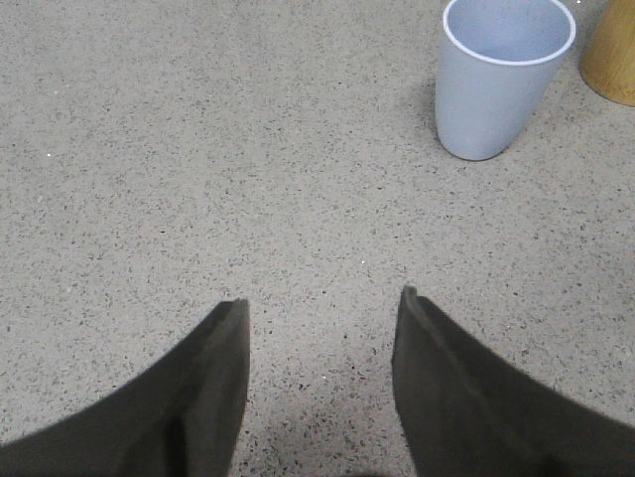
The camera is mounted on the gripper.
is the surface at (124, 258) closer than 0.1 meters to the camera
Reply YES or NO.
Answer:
NO
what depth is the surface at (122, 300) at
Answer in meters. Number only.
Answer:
0.331
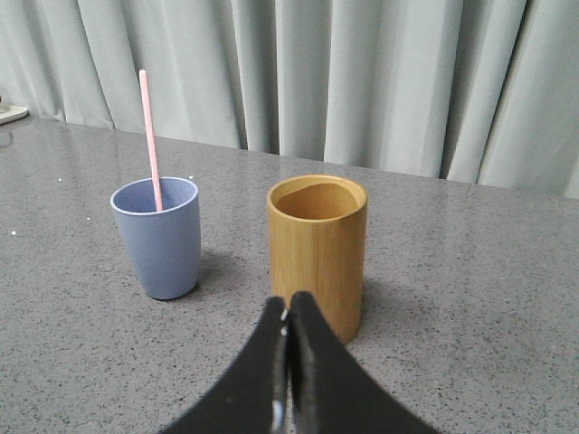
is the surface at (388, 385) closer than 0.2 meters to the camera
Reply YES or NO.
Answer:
NO
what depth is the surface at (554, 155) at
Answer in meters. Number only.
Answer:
0.625
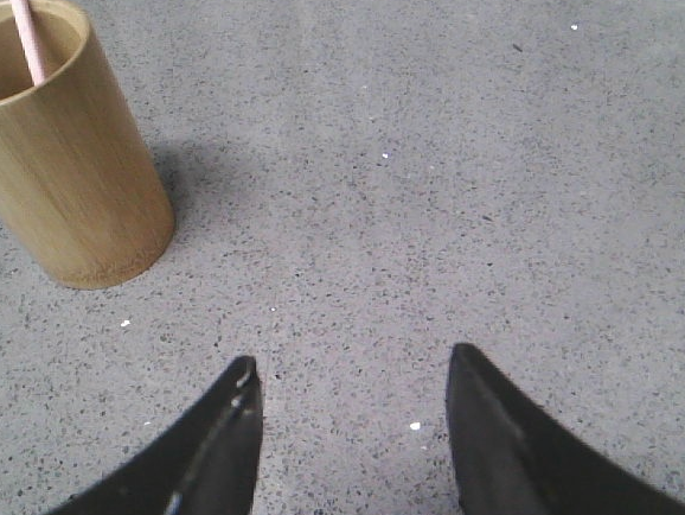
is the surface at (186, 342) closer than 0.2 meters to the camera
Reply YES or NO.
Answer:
NO
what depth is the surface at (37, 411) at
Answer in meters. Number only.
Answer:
0.288
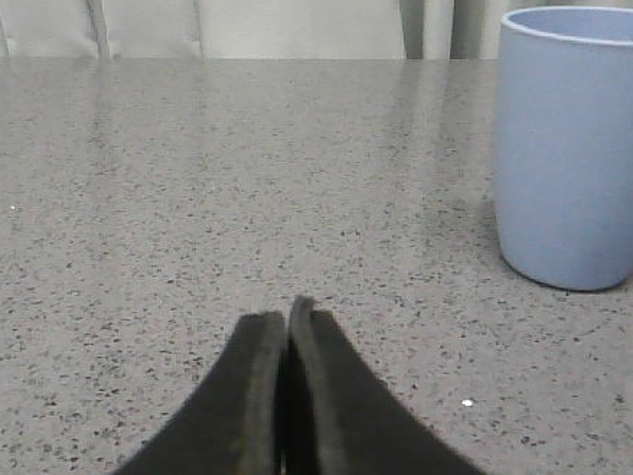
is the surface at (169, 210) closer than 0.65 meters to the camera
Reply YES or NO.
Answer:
YES
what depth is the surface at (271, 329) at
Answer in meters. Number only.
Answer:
0.113
